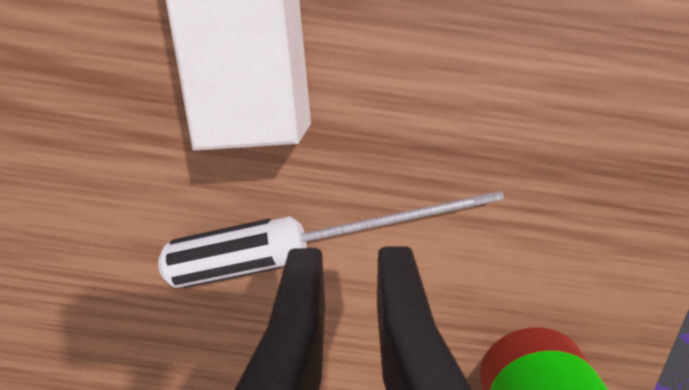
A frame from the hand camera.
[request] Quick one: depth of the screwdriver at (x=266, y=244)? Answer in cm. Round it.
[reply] 16 cm.
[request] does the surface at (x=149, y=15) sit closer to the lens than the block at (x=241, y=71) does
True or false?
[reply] False.
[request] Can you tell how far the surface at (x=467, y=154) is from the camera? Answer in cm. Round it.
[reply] 17 cm.
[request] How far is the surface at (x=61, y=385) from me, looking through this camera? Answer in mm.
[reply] 207 mm.
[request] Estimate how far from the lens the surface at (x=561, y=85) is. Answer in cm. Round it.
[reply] 16 cm.
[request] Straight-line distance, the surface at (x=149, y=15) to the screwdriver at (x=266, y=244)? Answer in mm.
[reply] 86 mm.
